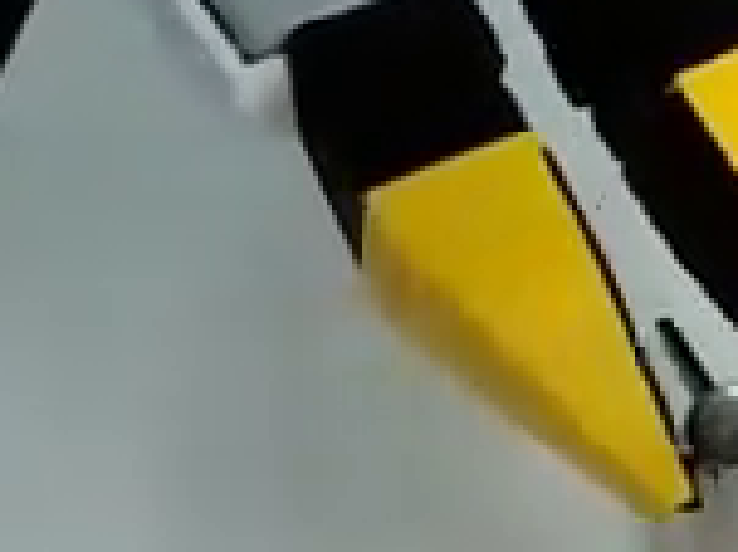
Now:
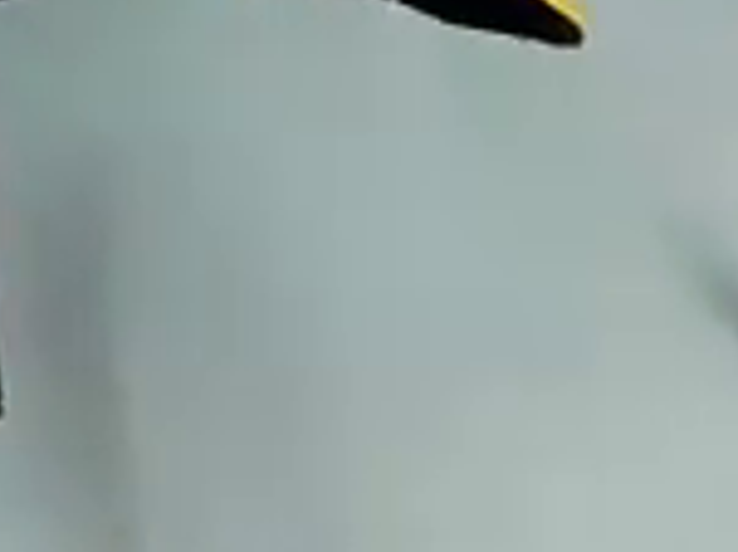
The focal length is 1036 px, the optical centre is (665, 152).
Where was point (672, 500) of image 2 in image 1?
hidden
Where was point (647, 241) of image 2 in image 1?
hidden
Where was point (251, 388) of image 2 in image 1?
[270, 320]
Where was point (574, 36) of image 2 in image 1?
moved
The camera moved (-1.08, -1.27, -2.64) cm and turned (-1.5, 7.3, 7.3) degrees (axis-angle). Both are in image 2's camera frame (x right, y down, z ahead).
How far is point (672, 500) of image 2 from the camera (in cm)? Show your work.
In image 1: hidden, so can't triangulate
Depth ≈ 21.0 cm
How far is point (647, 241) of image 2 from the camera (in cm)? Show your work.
In image 1: hidden, so can't triangulate
Depth ≈ 27.7 cm
